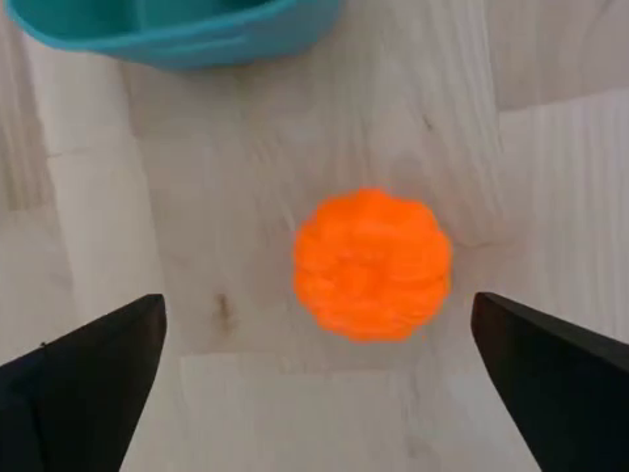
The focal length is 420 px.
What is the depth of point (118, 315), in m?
0.089
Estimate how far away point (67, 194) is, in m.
0.192
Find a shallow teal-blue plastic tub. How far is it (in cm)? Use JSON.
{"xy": [163, 33], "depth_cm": 11.3}
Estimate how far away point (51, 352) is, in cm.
7.1
